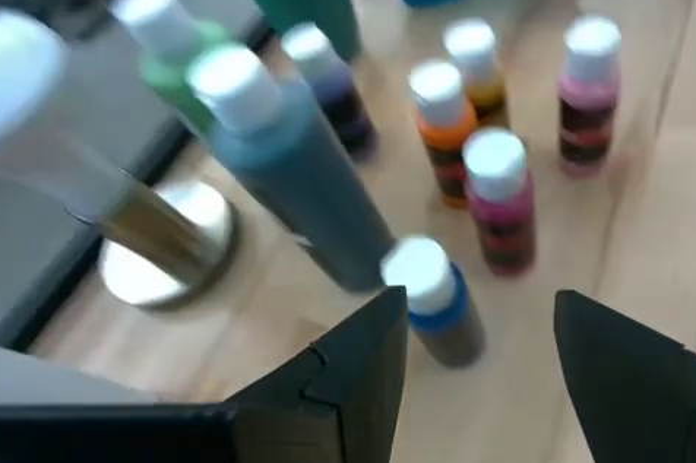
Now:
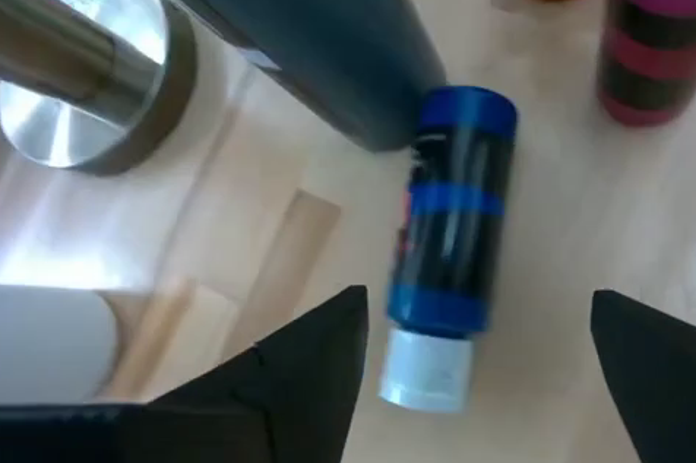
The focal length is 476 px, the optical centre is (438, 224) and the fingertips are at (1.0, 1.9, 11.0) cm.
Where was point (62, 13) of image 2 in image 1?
[176, 214]
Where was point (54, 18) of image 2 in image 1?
[173, 217]
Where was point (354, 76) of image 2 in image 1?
[347, 248]
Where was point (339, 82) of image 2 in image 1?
[340, 251]
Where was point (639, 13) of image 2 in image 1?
[485, 223]
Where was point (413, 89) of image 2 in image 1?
[376, 256]
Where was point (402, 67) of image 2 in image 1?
[372, 244]
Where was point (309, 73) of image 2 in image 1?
[327, 248]
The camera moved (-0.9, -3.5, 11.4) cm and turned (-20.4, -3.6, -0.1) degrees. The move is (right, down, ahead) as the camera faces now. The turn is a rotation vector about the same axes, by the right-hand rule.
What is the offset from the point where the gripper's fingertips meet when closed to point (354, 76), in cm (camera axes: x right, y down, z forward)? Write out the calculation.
In image 1: (347, 248)
Lens distortion: small
Without the rotation = (347, 248) rotated by (20.4, 3.6, 0.1) degrees = (375, 74)
Parallax in x = 375 - 354 = 21 px
Pixels from centre = 375 - 438 = -63 px
Depth = (focal length * move right - pixels from centre * move ahead) / parallax = (476 * (-0.9) - (-63) * 11.4) / 21 = (-428.4 - (-718.2)) / 21 = 289.8 / 21 = 13.8 cm
Right of the camera = (x - centre x) * depth / focal length = (354 - 438) * 13.8 / 476 = -2.4 cm
Down from the camera = (y - centre y) * depth / focal length = (76 - 224) * 13.8 / 476 = -4.3 cm
Offset = (right, down, depth) - fingertips = (-2.4, -4.3, 13.8) - (1.0, 1.9, 11.0) = (-3.4, -6.2, 2.8) cm
Between the fingers? no
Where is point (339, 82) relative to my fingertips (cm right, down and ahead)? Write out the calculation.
In image 1: (340, 251)
Lens distortion: small
Without the rotation = (340, 251) rotated by (20.4, 3.6, 0.1) degrees = (368, 78)
Parallax in x = 368 - 339 = 29 px
Pixels from centre = 368 - 438 = -70 px
Depth = (focal length * move right - pixels from centre * move ahead) / parallax = (476 * (-0.9) - (-70) * 11.4) / 29 = (-428.4 - (-798)) / 29 = 369.6 / 29 = 12.7 cm
Right of the camera = (x - centre x) * depth / focal length = (339 - 438) * 12.7 / 476 = -2.6 cm
Down from the camera = (y - centre y) * depth / focal length = (82 - 224) * 12.7 / 476 = -3.8 cm
Offset = (right, down, depth) - fingertips = (-2.6, -3.8, 12.7) - (1.0, 1.9, 11.0) = (-3.6, -5.7, 1.7) cm
Between the fingers? no
